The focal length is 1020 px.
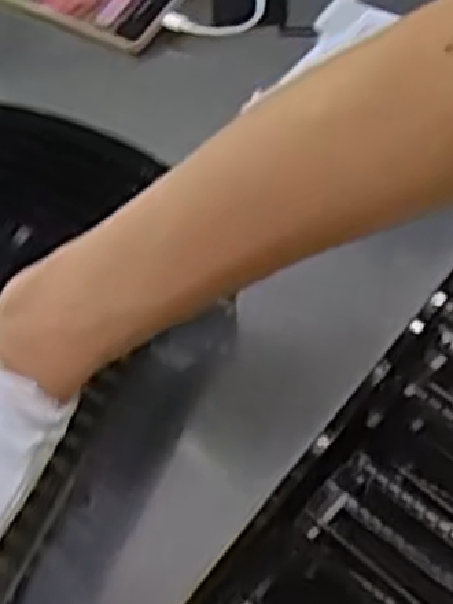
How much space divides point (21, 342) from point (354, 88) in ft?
0.490

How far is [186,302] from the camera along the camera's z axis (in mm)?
352

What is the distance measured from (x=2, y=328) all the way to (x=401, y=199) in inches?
5.98

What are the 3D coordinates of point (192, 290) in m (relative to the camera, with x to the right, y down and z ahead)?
(-0.011, -0.004, 0.350)

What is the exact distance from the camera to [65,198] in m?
0.488

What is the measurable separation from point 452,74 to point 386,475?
0.607 m

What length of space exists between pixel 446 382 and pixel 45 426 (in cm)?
46.0

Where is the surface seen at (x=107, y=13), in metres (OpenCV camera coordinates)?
(-0.089, -0.216, 0.746)

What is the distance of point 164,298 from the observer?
1.151 ft

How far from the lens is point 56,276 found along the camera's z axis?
1.190 feet

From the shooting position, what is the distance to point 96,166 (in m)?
0.497

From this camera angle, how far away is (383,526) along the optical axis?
0.900 m

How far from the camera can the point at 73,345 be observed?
14.23 inches

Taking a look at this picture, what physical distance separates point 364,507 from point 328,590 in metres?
0.076

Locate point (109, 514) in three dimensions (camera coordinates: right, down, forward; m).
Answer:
(-0.057, 0.101, 0.511)

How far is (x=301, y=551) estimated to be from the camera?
89.3cm

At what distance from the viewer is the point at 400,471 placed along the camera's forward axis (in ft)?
2.877
